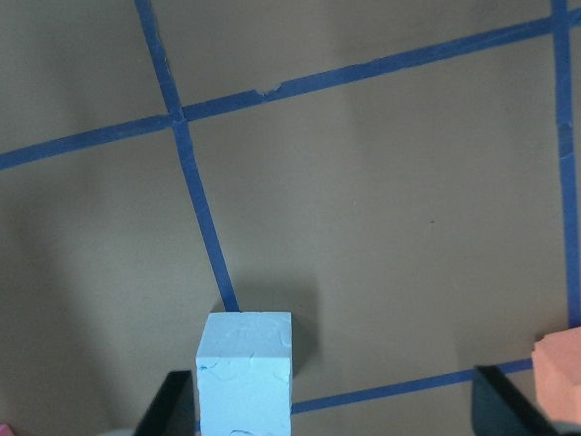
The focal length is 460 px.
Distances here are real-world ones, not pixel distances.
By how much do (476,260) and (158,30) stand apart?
26.2 cm

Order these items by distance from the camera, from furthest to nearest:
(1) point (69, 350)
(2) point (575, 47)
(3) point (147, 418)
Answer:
(1) point (69, 350), (2) point (575, 47), (3) point (147, 418)

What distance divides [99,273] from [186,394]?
224 millimetres

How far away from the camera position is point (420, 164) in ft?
0.997

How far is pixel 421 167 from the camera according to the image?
0.304 m

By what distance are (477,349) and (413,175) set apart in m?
0.147

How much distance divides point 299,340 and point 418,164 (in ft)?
0.515

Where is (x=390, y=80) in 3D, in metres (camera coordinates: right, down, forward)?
(0.063, -0.087, 0.288)

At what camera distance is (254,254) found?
32.7 cm

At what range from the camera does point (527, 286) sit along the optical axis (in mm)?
329

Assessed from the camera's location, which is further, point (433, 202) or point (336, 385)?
point (336, 385)

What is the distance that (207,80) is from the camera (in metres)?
0.290

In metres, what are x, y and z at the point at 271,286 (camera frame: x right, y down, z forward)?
(-0.014, 0.050, 0.334)

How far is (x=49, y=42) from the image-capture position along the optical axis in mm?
285

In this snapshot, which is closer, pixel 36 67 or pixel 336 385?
pixel 36 67

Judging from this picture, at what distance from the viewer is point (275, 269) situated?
33.0 centimetres

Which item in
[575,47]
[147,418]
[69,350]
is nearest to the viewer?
[147,418]

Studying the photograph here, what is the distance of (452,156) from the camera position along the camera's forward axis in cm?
30.2

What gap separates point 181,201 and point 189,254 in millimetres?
39

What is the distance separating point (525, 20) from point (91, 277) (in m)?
0.336

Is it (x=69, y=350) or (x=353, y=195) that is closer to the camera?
(x=353, y=195)

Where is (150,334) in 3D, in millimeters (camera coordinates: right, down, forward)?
(-106, 88, 349)

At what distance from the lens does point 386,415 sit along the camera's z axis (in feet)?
1.203
